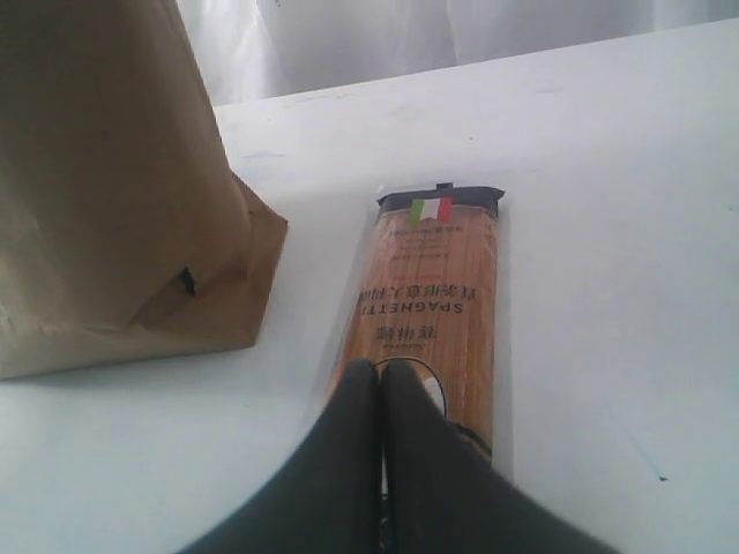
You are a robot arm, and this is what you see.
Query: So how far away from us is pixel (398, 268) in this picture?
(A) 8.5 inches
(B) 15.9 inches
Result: (B)
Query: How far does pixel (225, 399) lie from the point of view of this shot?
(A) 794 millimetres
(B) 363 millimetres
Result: (B)
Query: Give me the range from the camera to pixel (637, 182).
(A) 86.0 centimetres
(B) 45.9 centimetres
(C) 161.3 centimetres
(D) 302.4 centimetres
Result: (B)
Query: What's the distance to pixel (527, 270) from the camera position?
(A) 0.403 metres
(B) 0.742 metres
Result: (A)
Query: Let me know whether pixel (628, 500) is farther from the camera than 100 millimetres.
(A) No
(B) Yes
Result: (B)
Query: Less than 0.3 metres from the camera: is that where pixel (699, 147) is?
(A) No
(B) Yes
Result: (A)
